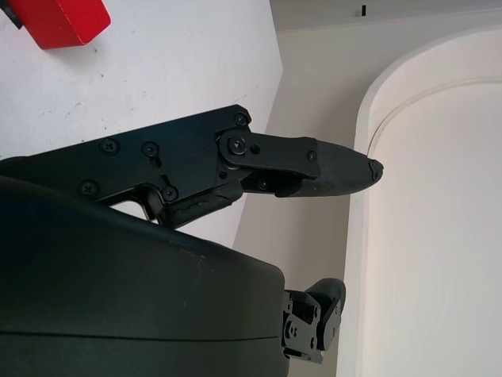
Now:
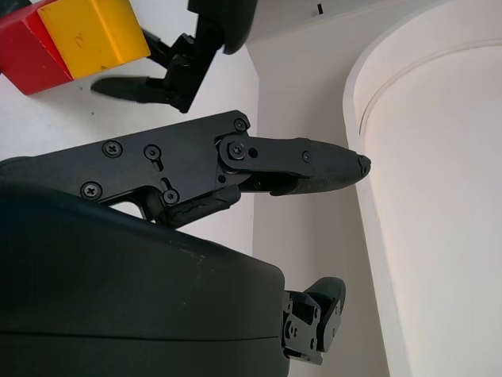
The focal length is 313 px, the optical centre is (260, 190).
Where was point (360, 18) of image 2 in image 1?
[399, 29]
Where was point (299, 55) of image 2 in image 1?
[330, 54]
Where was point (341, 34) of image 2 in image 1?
[376, 41]
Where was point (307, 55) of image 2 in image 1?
[338, 55]
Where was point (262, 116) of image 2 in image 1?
[278, 109]
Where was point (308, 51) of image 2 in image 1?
[339, 51]
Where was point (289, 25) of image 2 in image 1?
[327, 22]
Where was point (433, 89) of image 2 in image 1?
[451, 116]
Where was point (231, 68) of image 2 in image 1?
[257, 55]
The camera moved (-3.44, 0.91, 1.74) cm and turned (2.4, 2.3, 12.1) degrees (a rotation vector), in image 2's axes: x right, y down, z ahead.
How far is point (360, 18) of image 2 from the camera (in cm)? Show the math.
Same point in image 1: (399, 29)
Lens distortion: small
With the camera's turn undone = (399, 29) rotated by (-2.4, -2.3, -12.1) degrees = (348, 24)
Disparity in x = 348 - 360 = -12 px
Pixels from centre = 348 - 260 = 88 px
Depth = (focal length * move right - pixels from centre * move ahead) / disparity = (313 * (-3.44) - 88 * 1.74) / (-12) = (-1076.72 - 153.12) / (-12) = -1229.84 / (-12) = 102.5 cm
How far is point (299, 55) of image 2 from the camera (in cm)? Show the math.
Same point in image 1: (330, 54)
Lens distortion: small
With the camera's turn undone = (330, 54) rotated by (-2.4, -2.3, -12.1) degrees = (288, 60)
Disparity in x = 288 - 299 = -11 px
Pixels from centre = 288 - 260 = 28 px
Depth = (focal length * move right - pixels from centre * move ahead) / disparity = (313 * (-3.44) - 28 * 1.74) / (-11) = (-1076.72 - 48.72) / (-11) = -1125.44 / (-11) = 102.3 cm
